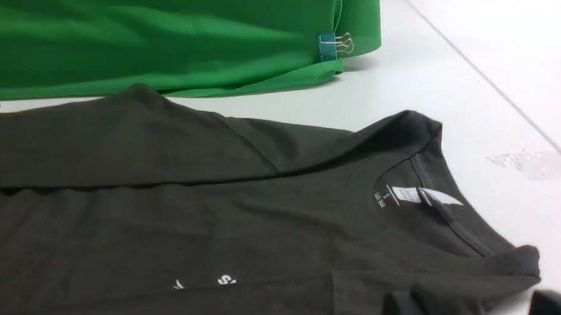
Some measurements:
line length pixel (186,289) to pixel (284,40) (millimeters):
372
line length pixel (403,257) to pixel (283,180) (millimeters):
134
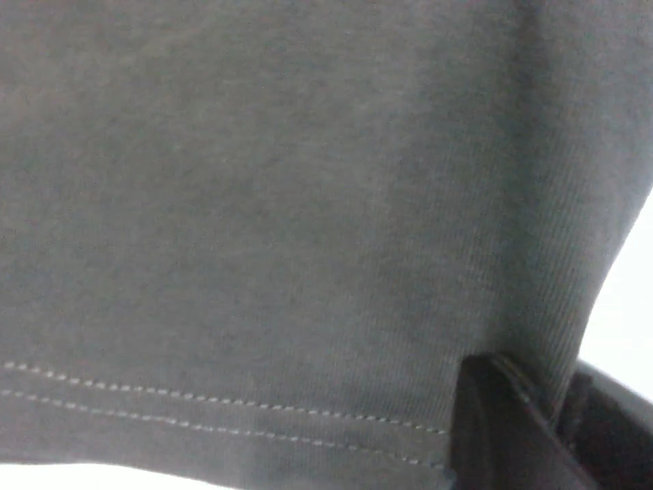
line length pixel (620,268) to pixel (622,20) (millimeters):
43
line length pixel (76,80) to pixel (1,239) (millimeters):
32
